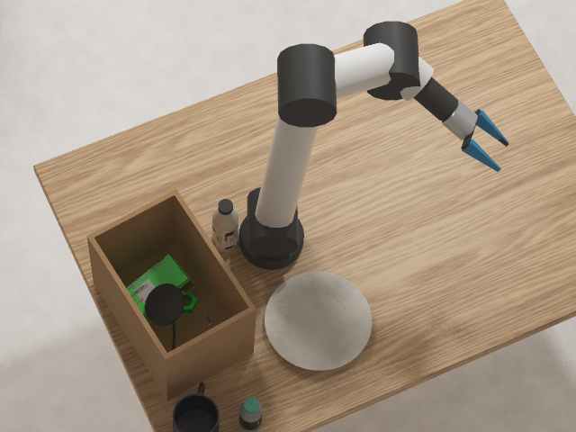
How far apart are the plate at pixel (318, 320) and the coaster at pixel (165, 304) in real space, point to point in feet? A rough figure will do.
1 ft
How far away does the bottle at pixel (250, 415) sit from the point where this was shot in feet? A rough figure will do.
11 ft
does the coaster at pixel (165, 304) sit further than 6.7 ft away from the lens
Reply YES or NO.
YES
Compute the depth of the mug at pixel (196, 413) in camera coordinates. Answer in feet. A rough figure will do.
11 ft
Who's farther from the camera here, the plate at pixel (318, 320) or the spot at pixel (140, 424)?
the spot at pixel (140, 424)
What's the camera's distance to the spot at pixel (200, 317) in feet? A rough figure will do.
12 ft
